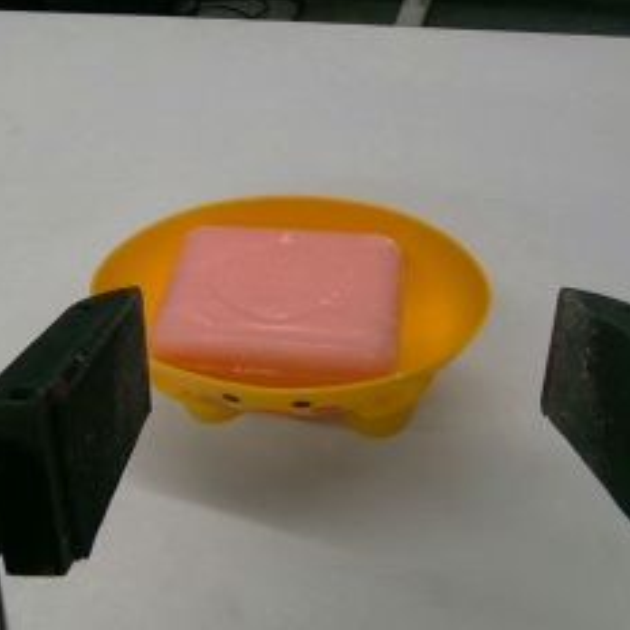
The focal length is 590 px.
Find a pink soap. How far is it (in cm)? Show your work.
Location: (275, 316)
Endpoints: (162, 301), (398, 312)
Size in pixels = sqrt((398 - 162)^2 + (312 - 301)^2) = 236 px
Physical size: about 7.4 cm
Depth = focal length * physical size / size in pixels = 590 * 7.4 / 236 = 18.5 cm
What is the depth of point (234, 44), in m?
0.368
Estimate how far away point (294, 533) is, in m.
0.197
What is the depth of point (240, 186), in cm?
29.4
